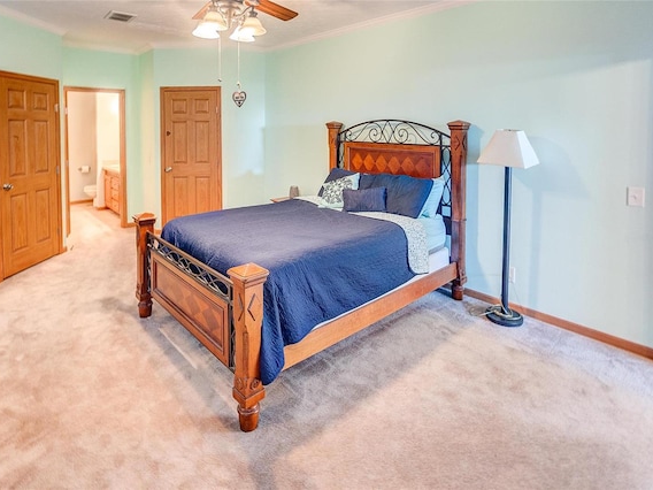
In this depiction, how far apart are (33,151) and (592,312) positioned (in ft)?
17.8

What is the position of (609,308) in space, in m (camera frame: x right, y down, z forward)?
(2.02, 0.45, 3.35)

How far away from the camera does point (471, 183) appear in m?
4.09

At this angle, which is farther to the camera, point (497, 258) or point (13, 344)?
point (497, 258)

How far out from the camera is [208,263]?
114 inches

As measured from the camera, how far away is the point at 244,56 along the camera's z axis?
615 cm

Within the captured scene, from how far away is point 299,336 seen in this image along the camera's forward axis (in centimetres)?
255

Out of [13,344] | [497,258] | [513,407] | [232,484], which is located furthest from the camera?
[497,258]

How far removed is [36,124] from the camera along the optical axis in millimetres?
4784

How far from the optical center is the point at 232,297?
247 centimetres

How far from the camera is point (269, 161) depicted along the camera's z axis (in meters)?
6.48

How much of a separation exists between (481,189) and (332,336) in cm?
203

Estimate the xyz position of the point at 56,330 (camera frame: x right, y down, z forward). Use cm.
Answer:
(-202, 64, 339)

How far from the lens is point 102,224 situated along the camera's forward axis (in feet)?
23.3

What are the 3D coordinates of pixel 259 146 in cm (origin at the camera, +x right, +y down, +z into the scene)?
(-95, -139, 648)

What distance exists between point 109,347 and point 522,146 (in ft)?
10.6

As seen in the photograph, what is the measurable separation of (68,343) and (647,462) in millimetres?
3475

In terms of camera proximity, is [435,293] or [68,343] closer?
[68,343]

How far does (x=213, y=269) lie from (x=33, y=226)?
3317 mm

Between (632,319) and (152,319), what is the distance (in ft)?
11.5

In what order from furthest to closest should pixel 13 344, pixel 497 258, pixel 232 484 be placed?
1. pixel 497 258
2. pixel 13 344
3. pixel 232 484

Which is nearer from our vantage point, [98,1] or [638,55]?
[638,55]

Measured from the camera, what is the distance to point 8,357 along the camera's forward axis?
2.97m
